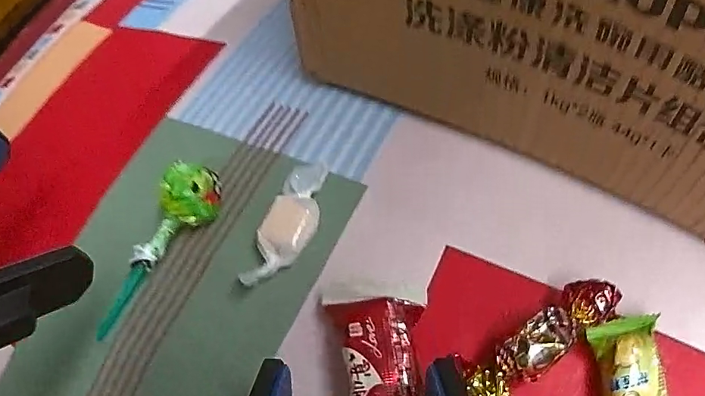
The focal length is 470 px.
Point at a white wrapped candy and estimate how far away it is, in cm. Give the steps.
Location: (287, 225)
Opposite edges: (264, 215), (309, 242)
Apparent span = √((309 - 264)² + (242 - 215)²) = 52 px
Real span ≈ 1.9 cm
Distance = focal length × real span / apparent span = 470 × 1.9 / 52 = 17.2 cm
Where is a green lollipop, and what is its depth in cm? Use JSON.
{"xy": [185, 202], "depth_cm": 16.0}
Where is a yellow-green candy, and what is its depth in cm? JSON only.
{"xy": [631, 380], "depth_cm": 12.5}
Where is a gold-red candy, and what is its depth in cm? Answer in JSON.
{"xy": [541, 342], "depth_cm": 12.9}
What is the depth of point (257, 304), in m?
0.16
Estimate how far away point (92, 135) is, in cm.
20.8
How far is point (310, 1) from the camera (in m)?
0.16
